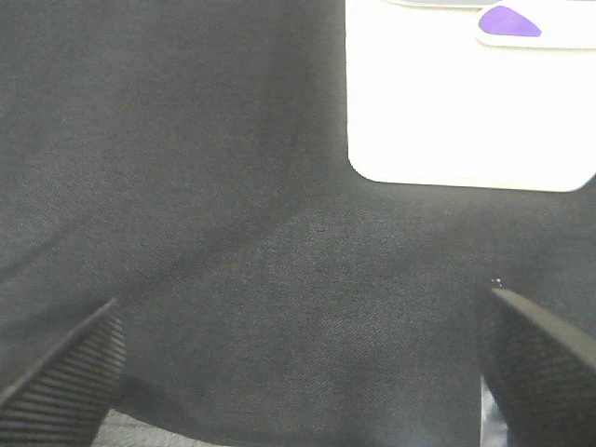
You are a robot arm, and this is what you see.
[request] Does the spot at pixel (312, 229) fall at a range of less than 300 mm from the camera? Write 1 for yes and 0 for no.
[reply] 0
[request] What's the distance to the spot at pixel (199, 195) from the camera position (millimeters)? Tell me briefly.
[reply] About 424 mm.
[request] How far is it from the spot at pixel (89, 150) over to the spot at pixel (424, 243) (millimeters)? Tell me briefly.
[reply] approx 325 mm
